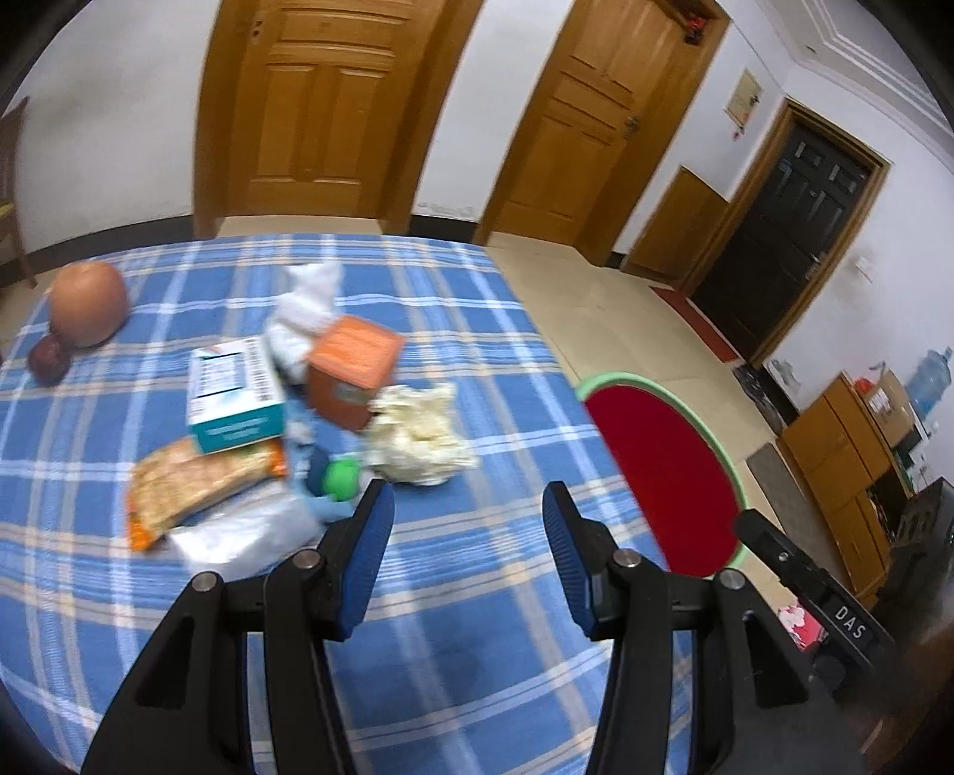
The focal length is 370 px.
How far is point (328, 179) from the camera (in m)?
1.388
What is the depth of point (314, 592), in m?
0.066
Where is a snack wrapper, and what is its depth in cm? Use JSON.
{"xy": [191, 483], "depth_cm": 13.5}
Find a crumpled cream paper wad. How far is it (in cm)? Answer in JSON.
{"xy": [420, 438], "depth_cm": 18.3}
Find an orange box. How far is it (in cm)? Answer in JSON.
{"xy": [352, 370], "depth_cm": 18.7}
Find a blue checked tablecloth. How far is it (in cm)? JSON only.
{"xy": [477, 596], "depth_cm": 17.1}
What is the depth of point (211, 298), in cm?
24.0
